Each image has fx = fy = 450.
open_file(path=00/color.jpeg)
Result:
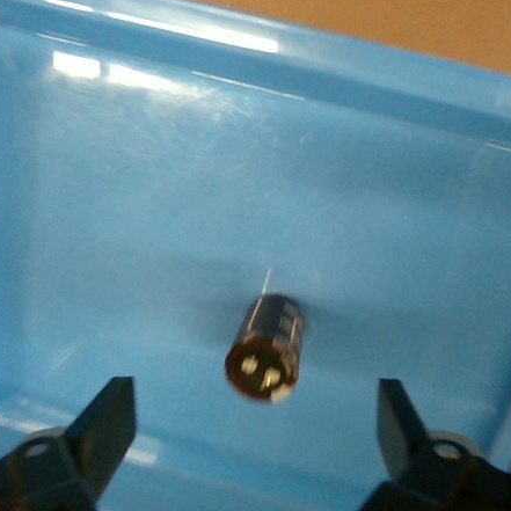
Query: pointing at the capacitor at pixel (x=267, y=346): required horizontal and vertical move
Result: Right: 4 millimeters and up: 19 millimeters
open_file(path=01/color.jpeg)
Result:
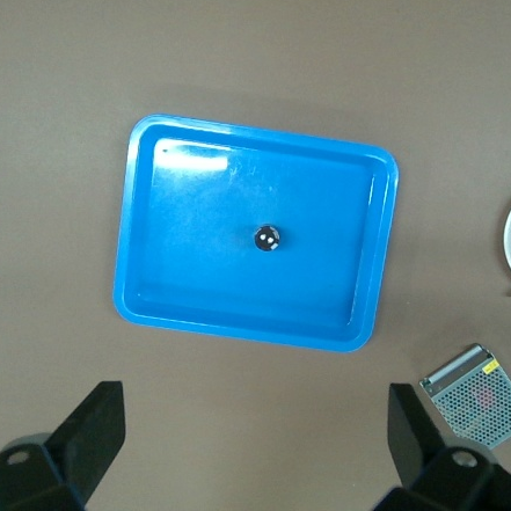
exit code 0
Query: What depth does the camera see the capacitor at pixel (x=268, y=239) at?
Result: 540 millimeters
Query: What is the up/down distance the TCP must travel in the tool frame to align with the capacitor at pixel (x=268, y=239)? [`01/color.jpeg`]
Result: Up: 27 millimeters
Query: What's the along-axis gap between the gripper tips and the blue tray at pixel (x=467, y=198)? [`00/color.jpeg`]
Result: 41 millimeters
